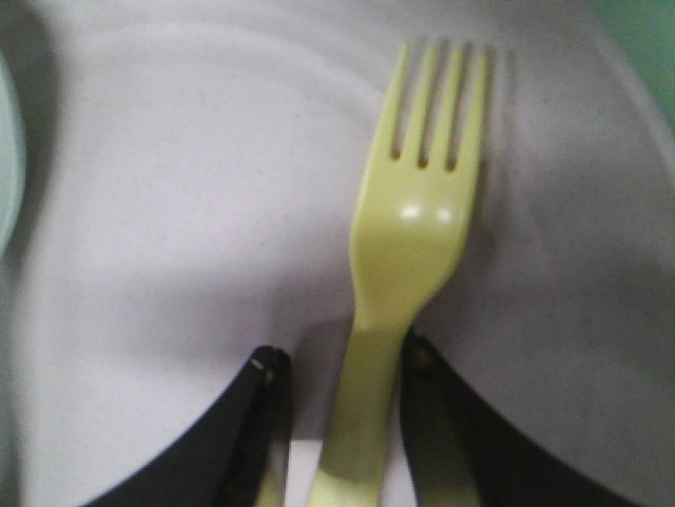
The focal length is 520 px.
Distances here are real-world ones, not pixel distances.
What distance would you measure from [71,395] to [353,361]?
8.2cm

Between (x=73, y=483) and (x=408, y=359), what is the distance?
109mm

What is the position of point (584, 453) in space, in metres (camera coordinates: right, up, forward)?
(0.055, -0.047, 0.115)

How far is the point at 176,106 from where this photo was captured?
125 millimetres

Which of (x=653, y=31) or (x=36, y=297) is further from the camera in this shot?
(x=36, y=297)

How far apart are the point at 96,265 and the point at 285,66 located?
70mm

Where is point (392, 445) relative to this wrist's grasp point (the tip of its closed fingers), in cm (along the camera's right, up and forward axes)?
(1.1, -1.8, 1.2)

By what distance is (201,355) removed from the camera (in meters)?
0.14

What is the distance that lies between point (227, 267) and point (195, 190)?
2.1 cm

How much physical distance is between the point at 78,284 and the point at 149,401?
0.119 ft

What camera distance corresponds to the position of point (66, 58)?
0.413 ft

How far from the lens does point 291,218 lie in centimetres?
12.7

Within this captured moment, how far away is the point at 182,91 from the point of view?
0.408 ft

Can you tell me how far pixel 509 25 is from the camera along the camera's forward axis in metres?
0.11

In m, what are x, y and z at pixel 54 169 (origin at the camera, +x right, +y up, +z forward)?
(-0.070, 0.018, 0.131)

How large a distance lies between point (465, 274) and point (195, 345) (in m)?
0.07

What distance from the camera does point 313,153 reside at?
0.12 metres

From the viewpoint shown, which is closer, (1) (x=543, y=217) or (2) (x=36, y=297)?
(1) (x=543, y=217)

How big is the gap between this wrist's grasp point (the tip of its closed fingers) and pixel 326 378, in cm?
1.7

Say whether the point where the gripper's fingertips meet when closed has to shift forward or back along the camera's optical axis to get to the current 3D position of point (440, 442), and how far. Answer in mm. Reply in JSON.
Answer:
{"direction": "back", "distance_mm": 35}

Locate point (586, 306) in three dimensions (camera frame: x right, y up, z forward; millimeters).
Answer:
(53, -14, 111)

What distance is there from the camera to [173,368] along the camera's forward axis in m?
0.14

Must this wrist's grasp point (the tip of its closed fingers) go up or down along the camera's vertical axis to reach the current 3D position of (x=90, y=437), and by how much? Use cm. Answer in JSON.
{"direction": "down", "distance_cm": 2.2}

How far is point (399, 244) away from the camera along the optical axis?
0.11 metres
